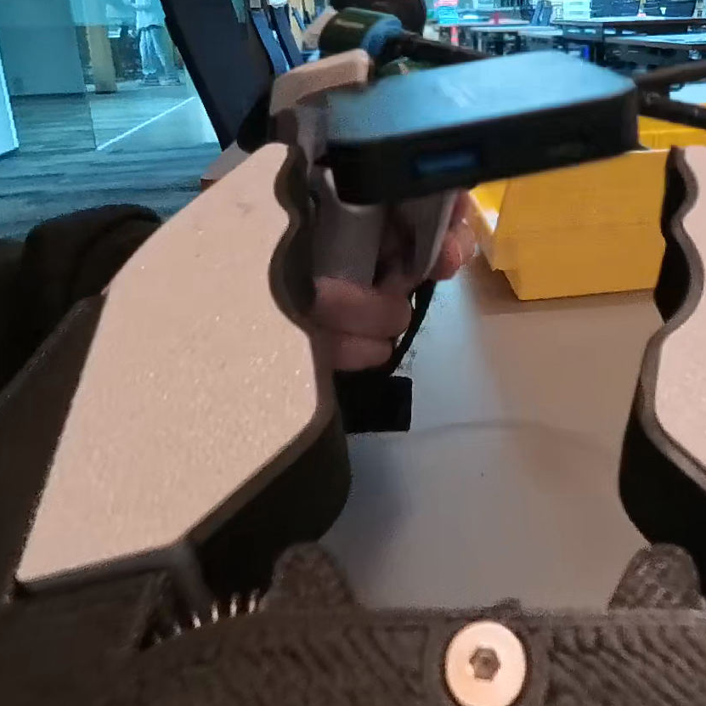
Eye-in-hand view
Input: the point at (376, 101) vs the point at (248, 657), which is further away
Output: The point at (376, 101) is the more distant one.
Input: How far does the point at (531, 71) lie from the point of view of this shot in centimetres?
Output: Approximately 13.0 centimetres.
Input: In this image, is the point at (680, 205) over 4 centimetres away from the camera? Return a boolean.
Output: True
